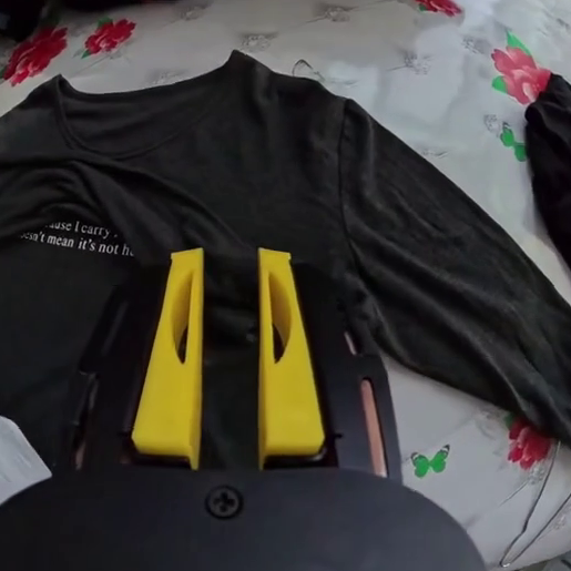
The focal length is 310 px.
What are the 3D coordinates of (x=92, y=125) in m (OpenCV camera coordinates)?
(-0.210, -0.181, 0.273)

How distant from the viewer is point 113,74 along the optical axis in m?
0.289

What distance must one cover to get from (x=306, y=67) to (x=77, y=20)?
39.8 centimetres

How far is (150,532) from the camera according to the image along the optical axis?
4.0 cm

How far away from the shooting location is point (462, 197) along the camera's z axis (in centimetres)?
26.8

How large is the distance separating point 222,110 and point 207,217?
11.8cm

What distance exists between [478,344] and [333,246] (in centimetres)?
15.2

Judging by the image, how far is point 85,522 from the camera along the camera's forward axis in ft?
0.122

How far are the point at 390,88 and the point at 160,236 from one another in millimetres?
281

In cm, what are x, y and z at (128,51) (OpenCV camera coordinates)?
(-18.8, -30.4, 29.4)

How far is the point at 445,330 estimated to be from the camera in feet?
0.813

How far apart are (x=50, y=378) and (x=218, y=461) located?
0.178m

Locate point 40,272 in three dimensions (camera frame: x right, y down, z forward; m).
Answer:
(-0.237, -0.009, 0.240)

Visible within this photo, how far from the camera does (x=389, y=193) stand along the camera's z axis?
26.4 centimetres

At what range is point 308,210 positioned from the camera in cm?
25.3

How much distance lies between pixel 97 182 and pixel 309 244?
216 mm

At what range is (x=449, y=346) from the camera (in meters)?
0.247

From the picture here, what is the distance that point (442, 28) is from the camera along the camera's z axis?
30.2cm
